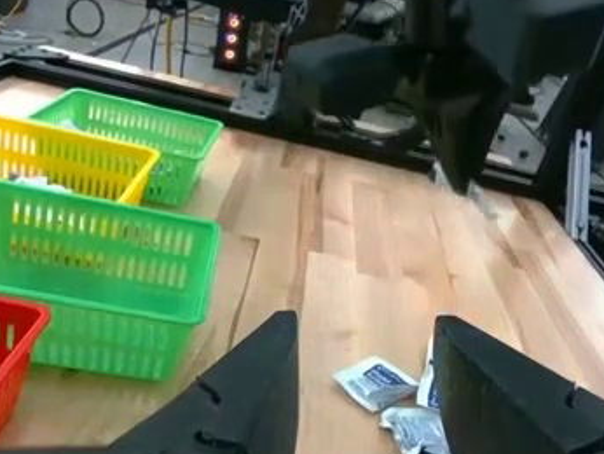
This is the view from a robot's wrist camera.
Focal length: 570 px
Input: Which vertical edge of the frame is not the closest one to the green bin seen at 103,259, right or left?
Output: right
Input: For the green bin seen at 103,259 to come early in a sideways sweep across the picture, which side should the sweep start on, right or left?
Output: left
